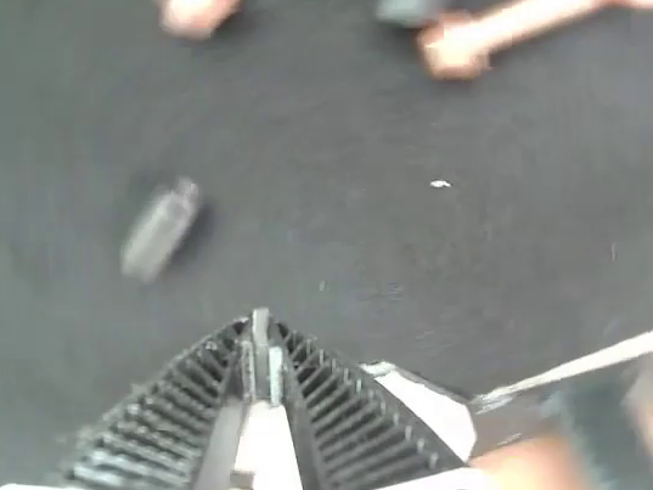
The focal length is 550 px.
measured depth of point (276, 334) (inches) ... 5.0
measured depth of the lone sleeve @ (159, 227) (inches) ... 8.1
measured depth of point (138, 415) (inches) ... 3.7
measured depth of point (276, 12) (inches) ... 6.7
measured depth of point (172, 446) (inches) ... 3.5
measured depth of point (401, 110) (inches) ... 7.4
